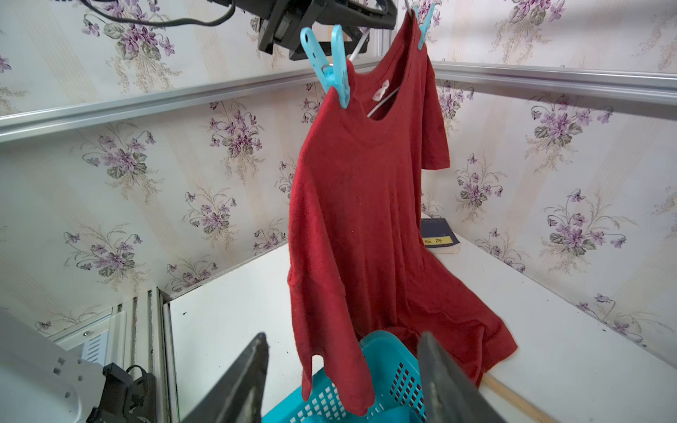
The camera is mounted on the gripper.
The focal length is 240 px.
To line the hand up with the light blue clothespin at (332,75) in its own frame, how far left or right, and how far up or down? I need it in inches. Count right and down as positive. [-0.3, -3.6]
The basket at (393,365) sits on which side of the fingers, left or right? right
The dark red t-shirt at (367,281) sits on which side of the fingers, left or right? right
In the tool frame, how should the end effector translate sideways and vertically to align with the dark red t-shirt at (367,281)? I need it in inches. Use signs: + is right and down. [1.4, 5.9]
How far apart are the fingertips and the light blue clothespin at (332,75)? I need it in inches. 6.3
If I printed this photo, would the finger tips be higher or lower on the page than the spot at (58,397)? higher
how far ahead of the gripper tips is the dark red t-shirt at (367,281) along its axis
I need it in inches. 7.9
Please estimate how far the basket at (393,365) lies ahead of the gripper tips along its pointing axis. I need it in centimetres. 15.7
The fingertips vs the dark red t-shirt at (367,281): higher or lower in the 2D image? lower
